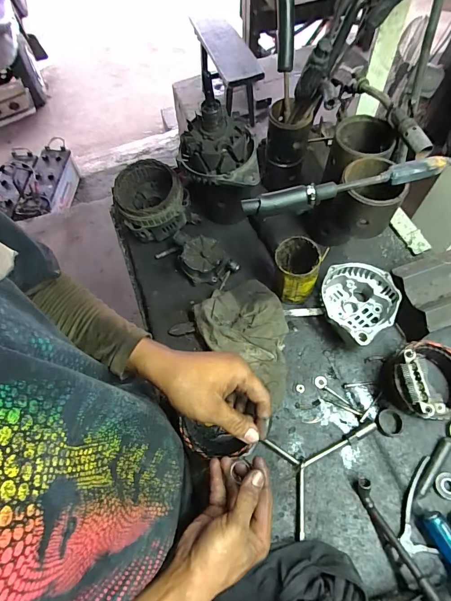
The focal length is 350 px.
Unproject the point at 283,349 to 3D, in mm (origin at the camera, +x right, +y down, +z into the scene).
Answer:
(102, 87, 612)

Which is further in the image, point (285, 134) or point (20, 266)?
point (285, 134)

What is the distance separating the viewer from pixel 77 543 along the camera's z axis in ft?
0.896

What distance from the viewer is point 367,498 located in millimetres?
502

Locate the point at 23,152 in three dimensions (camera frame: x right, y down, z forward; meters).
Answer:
(-1.273, -0.933, 2.190)

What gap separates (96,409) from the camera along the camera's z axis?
0.292 m

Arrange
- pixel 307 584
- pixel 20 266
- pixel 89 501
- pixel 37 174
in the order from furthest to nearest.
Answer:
pixel 37 174
pixel 307 584
pixel 20 266
pixel 89 501

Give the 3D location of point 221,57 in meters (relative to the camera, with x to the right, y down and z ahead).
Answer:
(-0.027, -1.542, 2.206)

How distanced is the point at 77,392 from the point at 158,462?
5.85 inches

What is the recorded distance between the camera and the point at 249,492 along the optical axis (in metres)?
0.389

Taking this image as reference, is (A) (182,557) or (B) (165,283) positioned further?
(B) (165,283)

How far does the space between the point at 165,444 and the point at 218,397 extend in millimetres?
78

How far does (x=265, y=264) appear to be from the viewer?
27.64 inches

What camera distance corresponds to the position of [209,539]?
36.1cm

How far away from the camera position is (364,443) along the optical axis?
0.545 m

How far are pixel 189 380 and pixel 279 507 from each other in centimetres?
29.5

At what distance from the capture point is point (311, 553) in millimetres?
462

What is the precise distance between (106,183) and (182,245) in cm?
193.3

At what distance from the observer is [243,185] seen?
59.1cm

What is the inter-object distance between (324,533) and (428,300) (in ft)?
1.263

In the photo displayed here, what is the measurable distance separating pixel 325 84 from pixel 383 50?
144 mm

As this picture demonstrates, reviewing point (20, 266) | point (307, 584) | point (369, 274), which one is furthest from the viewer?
point (369, 274)
